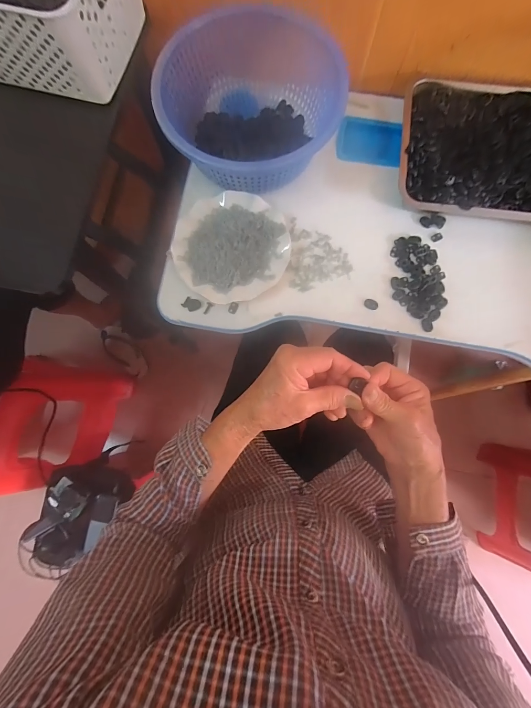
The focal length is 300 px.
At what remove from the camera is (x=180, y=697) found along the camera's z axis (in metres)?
0.171

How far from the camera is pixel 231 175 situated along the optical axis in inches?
18.11

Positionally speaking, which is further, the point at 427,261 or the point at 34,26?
the point at 427,261

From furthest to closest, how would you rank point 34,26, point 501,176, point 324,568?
point 501,176 > point 34,26 > point 324,568

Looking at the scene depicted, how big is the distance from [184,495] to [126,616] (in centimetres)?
10.9

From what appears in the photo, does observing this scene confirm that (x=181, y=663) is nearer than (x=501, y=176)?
Yes

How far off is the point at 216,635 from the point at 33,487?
2.580ft

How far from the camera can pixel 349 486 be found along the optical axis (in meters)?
0.465

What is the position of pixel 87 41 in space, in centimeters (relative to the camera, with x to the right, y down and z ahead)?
(-21.7, -38.0, 36.9)

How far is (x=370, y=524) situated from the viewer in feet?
1.378

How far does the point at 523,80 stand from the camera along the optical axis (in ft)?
1.618

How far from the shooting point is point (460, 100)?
0.509 metres

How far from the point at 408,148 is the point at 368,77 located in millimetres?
173

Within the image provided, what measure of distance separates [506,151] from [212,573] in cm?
71.0

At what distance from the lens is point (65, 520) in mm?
681

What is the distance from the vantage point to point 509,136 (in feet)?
1.597

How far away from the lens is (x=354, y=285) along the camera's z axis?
0.491 m

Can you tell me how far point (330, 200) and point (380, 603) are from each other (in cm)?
55.7

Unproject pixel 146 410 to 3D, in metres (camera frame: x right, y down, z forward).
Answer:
(-0.413, 0.192, 1.050)

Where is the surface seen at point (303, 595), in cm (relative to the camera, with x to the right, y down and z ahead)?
(3.5, 22.3, 28.1)

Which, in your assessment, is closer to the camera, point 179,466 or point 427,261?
point 179,466

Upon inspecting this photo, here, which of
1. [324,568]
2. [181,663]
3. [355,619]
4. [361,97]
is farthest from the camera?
[361,97]

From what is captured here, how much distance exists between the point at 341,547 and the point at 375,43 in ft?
2.397
